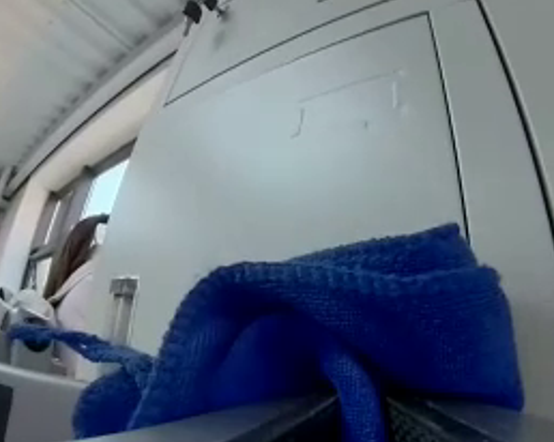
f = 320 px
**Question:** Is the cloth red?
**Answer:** No, it's blue.

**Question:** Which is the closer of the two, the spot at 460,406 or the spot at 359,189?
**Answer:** spot at 460,406

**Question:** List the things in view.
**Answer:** A blue cloth, a large pale panel, a person with long hair, a window and a ceiling.

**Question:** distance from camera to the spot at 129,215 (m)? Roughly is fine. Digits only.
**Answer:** 0.27

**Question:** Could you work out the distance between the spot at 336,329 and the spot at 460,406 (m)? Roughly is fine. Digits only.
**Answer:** 0.04

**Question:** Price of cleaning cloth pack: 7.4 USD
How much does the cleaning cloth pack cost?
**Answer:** The cleaning cloth pack costs 7.4 USD.

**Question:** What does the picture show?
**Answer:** A crumpled blue cloth lies close to the camera in front of a large pale panel, with a long-haired person near a window on the left.

